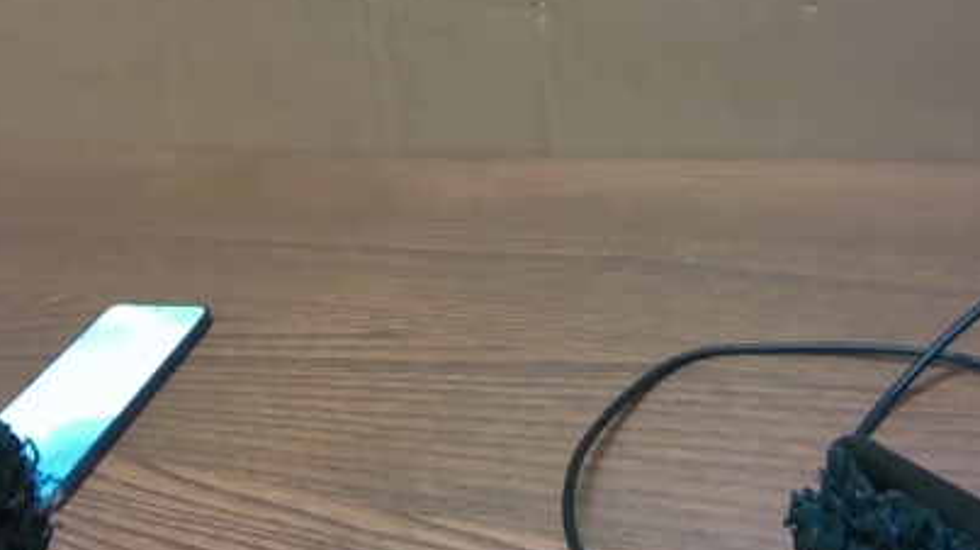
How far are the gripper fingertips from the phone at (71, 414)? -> About 37.9 centimeters straight-line.
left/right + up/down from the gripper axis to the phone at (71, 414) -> The gripper should go 19.4 centimeters left and 20.9 centimeters down.
